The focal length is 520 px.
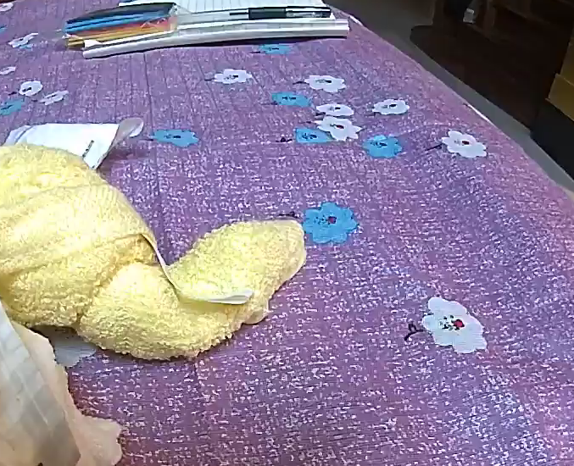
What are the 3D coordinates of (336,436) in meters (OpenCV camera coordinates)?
(0.014, 0.055, 0.136)

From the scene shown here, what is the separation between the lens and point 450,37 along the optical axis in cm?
277.6

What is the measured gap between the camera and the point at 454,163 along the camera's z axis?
0.246 metres

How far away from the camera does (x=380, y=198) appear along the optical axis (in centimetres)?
22.3

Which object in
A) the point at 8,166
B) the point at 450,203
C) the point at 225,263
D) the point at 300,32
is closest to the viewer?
the point at 8,166

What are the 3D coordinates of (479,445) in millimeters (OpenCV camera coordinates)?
(56, 57, 136)

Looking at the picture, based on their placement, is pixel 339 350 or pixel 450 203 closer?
pixel 339 350

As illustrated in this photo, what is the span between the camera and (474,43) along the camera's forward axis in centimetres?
259.0

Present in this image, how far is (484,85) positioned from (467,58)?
22.2cm

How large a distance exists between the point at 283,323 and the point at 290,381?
22 millimetres

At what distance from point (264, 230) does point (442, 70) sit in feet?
9.184

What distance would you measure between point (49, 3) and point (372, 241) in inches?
20.13

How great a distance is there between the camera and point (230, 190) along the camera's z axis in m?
0.212

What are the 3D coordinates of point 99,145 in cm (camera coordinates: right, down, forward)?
(-7.8, -4.1, 21.8)

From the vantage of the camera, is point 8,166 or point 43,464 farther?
point 8,166

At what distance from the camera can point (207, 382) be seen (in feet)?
0.483

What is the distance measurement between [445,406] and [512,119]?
2.469m

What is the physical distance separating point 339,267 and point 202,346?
0.200 feet

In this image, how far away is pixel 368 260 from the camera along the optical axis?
19.2 centimetres

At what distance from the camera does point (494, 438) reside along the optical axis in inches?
5.43

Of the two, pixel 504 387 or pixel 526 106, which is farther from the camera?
pixel 526 106

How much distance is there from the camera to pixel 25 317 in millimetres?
138

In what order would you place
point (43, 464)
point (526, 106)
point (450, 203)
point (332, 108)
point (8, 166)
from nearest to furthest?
1. point (43, 464)
2. point (8, 166)
3. point (450, 203)
4. point (332, 108)
5. point (526, 106)
